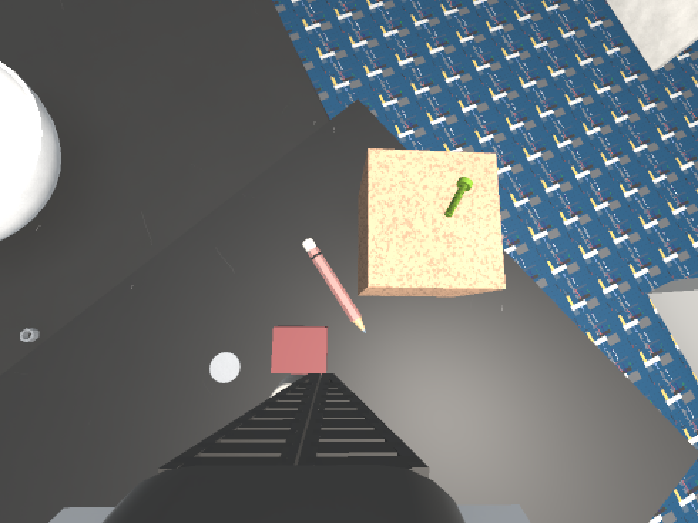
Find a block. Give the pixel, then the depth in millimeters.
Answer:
[299,349], 233 millimeters

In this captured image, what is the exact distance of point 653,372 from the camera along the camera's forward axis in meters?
1.12

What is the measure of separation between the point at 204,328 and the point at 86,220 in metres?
0.14

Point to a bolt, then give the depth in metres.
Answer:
[460,190], 0.189 metres

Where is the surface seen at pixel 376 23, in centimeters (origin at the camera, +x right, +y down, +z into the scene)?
(12.3, -103.6, 133.6)

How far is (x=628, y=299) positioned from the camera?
1169 millimetres

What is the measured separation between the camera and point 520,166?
1.25 meters

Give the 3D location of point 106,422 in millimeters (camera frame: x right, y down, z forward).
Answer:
(-192, 127, 242)

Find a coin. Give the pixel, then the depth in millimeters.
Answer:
(225, 366), 251 millimeters

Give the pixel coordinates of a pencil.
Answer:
[334,282]

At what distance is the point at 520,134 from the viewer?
127.3 cm

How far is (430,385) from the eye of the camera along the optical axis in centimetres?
25.7

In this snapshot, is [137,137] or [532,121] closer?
[137,137]

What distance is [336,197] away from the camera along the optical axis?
0.927 feet

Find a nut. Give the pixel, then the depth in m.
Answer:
(26, 335), 0.249 m

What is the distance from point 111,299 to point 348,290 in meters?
0.20

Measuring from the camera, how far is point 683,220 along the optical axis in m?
1.24

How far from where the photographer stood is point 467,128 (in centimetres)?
126.7

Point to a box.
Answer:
[423,228]

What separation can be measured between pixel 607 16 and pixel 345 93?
1.29m

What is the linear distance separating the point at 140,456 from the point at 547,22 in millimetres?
1992

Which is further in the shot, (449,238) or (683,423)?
(683,423)

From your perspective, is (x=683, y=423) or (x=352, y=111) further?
(x=683, y=423)
